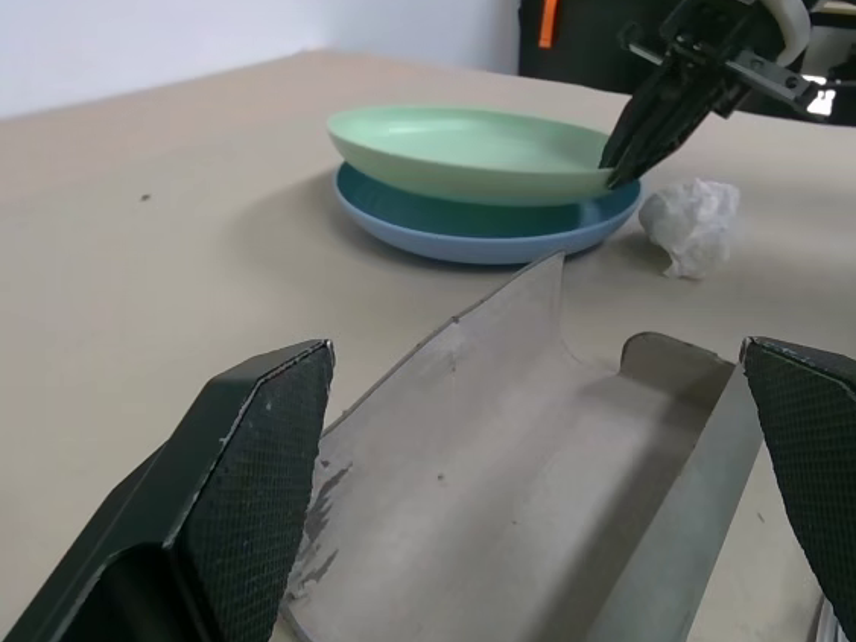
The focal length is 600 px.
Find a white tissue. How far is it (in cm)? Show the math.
Position in the image: (687, 218)
Endpoints: (680, 276), (693, 179)
Span in pixels = √((693 - 680)² + (276 - 179)²) = 98 px
True span ≈ 5.2 cm
Distance from the camera = focal length × true span / span in pixels = 600 × 5.2 / 98 = 31.8 cm
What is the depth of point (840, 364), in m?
0.08
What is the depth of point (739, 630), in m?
0.15
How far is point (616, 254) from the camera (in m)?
0.33
